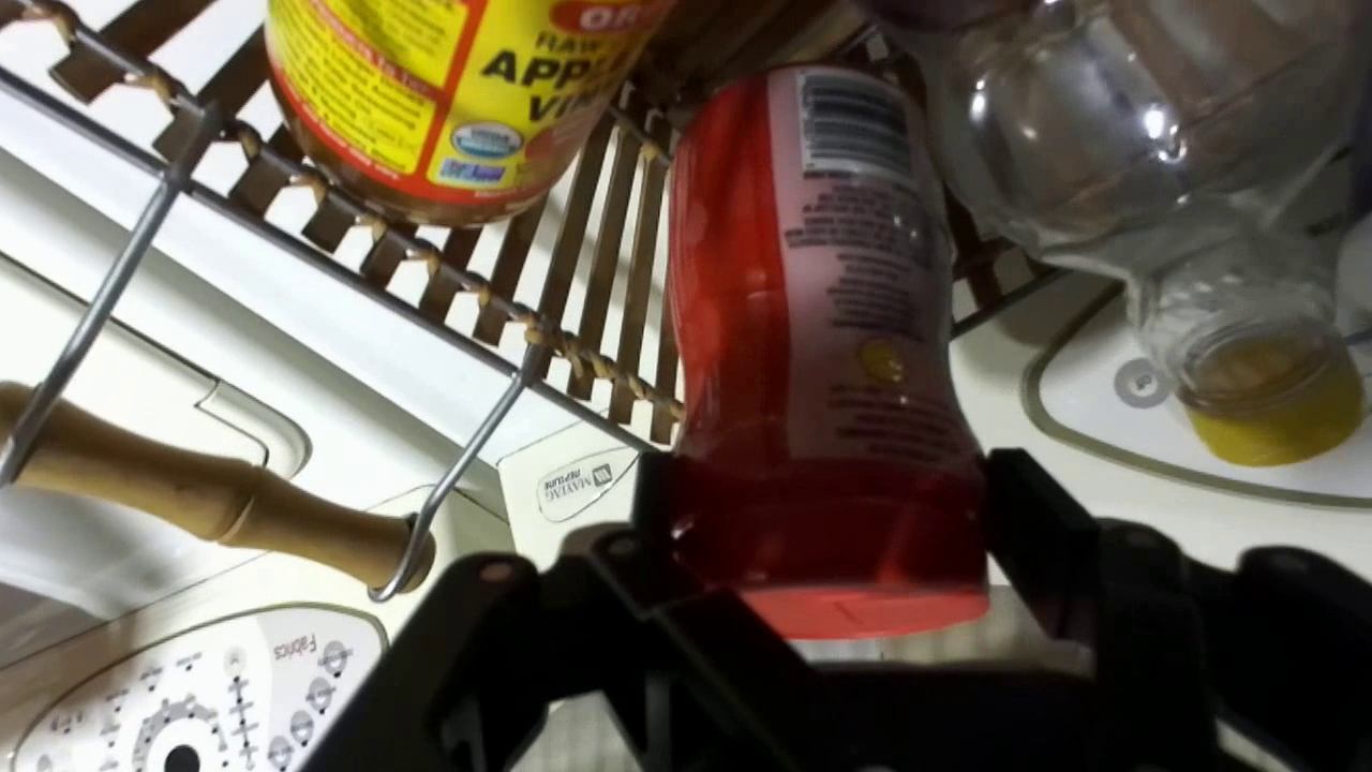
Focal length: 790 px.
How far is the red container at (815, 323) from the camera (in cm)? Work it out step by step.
Physical span ≈ 5.5 cm
Edges: (680, 357), (947, 348)
Span in the image = √((947 − 680)² + (357 − 348)²) = 267 px
Depth = focal length × physical span / span in the image = 790 × 5.5 / 267 = 16.3 cm
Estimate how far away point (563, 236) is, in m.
0.235
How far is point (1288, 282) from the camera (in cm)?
17.5
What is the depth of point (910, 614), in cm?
14.7
